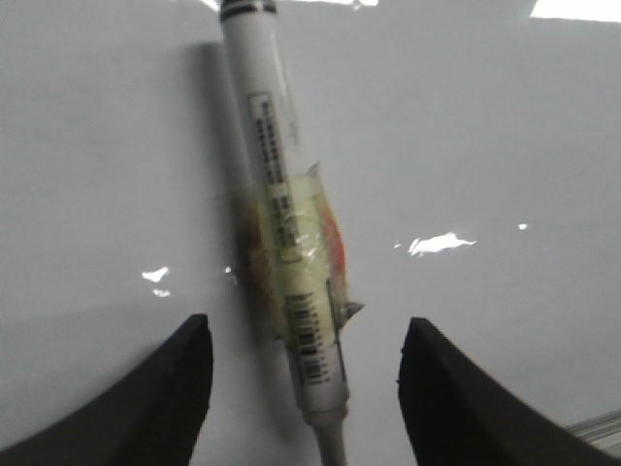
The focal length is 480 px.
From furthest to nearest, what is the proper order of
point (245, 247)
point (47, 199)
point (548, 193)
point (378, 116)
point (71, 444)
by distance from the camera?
point (548, 193) > point (378, 116) > point (245, 247) > point (47, 199) > point (71, 444)

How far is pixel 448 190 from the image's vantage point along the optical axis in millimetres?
179

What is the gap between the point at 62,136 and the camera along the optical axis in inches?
5.02

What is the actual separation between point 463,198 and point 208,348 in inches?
4.59

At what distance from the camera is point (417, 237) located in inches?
6.82

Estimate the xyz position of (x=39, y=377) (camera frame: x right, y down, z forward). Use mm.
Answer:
(-70, 42, 125)

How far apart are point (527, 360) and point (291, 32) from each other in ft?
0.508

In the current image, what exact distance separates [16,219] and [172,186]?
1.54 inches

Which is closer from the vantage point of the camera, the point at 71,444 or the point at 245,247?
the point at 71,444

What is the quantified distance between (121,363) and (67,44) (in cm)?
8.7

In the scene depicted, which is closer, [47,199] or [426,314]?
[47,199]

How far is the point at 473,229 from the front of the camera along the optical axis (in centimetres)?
18.3

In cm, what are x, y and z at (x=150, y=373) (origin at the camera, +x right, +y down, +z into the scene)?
(-2.8, 2.7, 8.3)

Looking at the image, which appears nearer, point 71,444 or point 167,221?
point 71,444

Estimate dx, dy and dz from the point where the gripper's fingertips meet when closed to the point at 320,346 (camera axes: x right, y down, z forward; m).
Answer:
(0.003, 0.002, 0.012)

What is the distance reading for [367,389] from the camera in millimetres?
165

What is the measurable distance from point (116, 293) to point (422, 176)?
10.9cm

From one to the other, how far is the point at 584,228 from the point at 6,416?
21.8 cm

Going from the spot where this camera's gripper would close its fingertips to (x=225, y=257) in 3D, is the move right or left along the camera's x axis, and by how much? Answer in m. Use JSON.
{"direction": "left", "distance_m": 0.025}

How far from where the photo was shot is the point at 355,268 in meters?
0.163

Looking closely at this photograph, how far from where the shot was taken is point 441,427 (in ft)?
0.292

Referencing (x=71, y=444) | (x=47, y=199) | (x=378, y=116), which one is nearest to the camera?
(x=71, y=444)

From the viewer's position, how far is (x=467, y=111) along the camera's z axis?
0.183 meters

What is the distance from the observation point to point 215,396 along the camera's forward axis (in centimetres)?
14.5

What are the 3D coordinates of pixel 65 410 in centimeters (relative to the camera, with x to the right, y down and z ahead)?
(-6.5, 5.2, 12.7)

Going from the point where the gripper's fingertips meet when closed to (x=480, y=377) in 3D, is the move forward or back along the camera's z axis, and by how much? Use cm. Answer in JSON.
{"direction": "back", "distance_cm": 2.9}

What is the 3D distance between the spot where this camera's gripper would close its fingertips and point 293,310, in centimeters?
1.3
